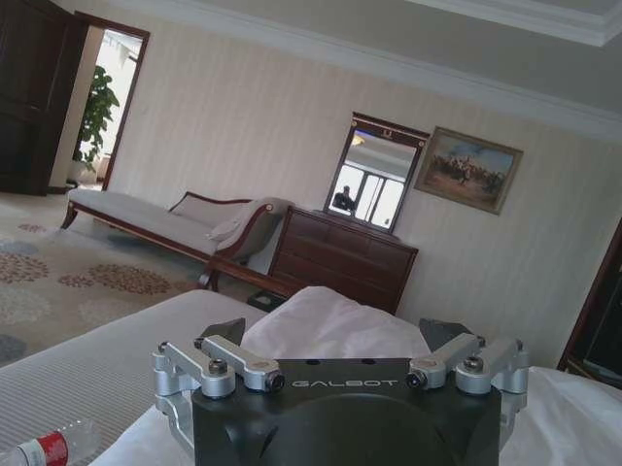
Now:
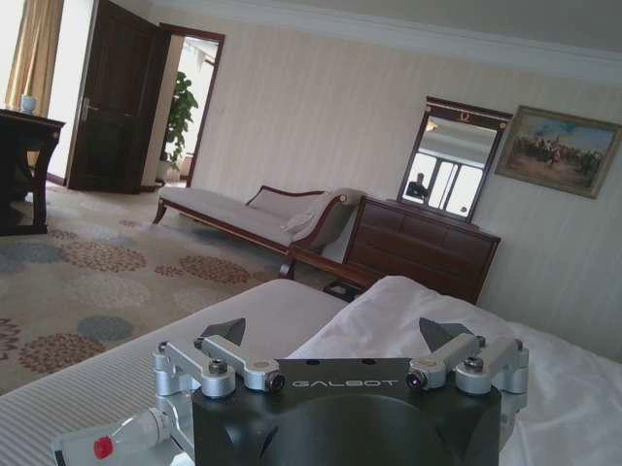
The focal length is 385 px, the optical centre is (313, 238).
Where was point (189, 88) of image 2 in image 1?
[108, 85]
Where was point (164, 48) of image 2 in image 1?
[80, 39]
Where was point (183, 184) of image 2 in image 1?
[98, 187]
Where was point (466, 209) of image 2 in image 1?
[388, 221]
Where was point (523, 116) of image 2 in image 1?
[439, 137]
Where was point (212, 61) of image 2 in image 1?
[135, 58]
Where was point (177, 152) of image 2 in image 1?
[93, 152]
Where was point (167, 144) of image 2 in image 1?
[82, 142]
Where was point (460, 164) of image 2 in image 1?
[384, 178]
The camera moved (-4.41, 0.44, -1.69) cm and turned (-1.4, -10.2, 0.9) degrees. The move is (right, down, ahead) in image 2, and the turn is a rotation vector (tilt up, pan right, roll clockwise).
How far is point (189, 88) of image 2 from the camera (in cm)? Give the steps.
In image 1: (108, 85)
Lens distortion: small
Without the rotation = (108, 85) rotated by (1.4, 10.2, -0.9) degrees = (185, 88)
Parallax in x = 185 − 189 = -4 px, too small to triangulate
Depth ≈ 506.1 cm
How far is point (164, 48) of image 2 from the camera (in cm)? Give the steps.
In image 1: (80, 39)
Lens distortion: small
Without the rotation = (80, 39) rotated by (1.4, 10.2, -0.9) degrees = (160, 47)
Parallax in x = 160 − 164 = -4 px, too small to triangulate
Depth ≈ 444.6 cm
